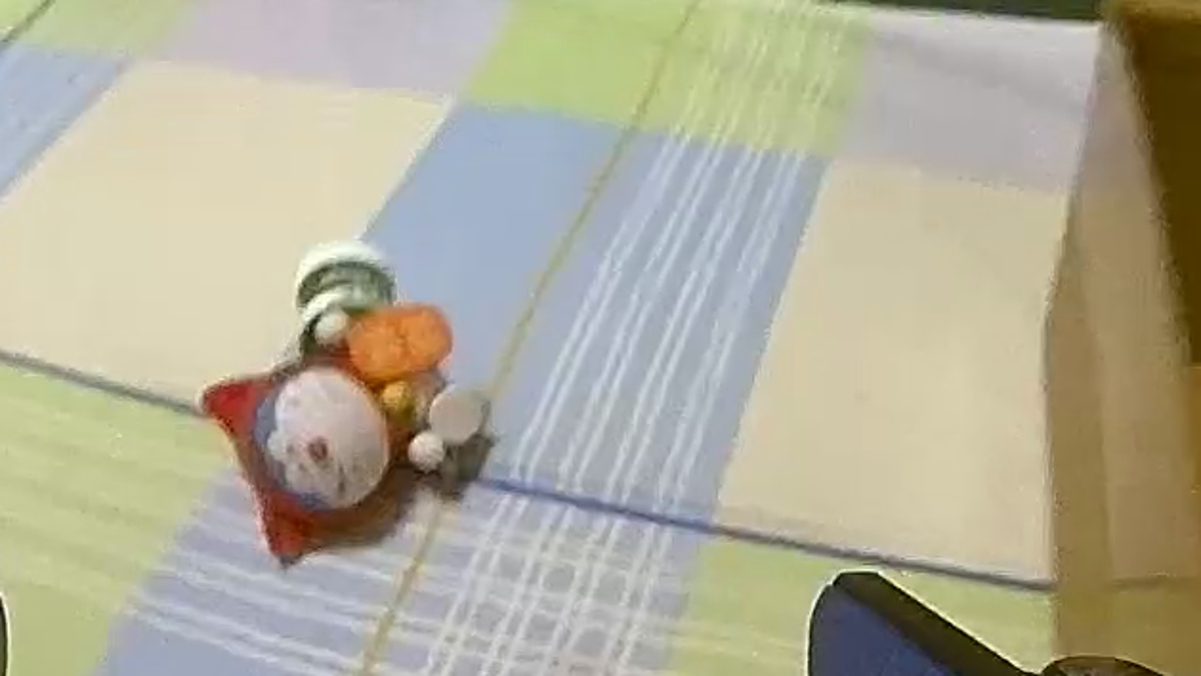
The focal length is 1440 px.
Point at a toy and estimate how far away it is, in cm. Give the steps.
Location: (321, 430)
Edges: (234, 442), (451, 338)
Span in the image = √((451 − 234)² + (442 − 338)²) = 241 px
Actual span ≈ 6.6 cm
Depth = focal length × actual span ÷ span in the image = 1440 × 6.6 ÷ 241 = 39.4 cm
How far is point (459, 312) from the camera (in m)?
0.453
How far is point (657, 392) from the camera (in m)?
0.419
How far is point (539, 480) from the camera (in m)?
0.398
